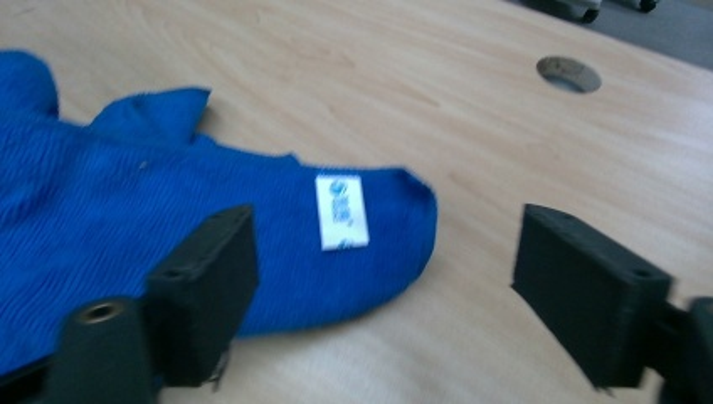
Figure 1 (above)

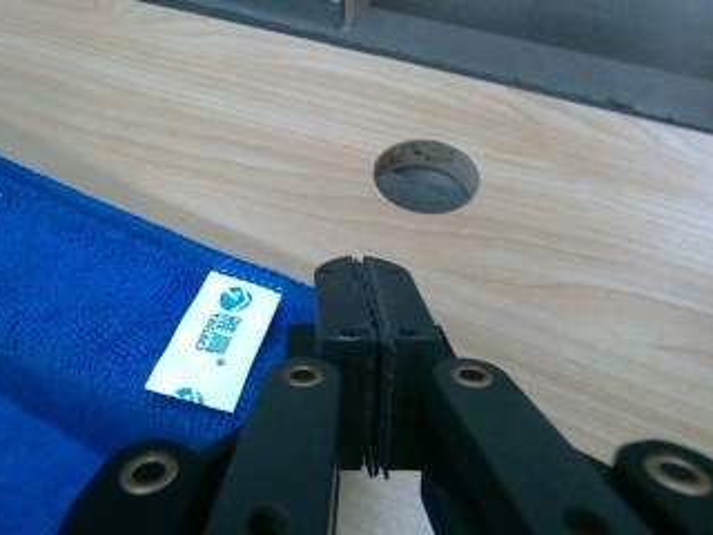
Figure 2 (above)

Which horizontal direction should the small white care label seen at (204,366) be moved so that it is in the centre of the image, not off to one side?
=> right
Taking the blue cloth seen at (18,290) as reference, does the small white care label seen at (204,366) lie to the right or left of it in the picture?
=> right
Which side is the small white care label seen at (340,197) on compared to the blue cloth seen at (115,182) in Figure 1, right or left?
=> right
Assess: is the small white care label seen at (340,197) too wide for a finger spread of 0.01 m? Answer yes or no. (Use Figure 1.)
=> Yes
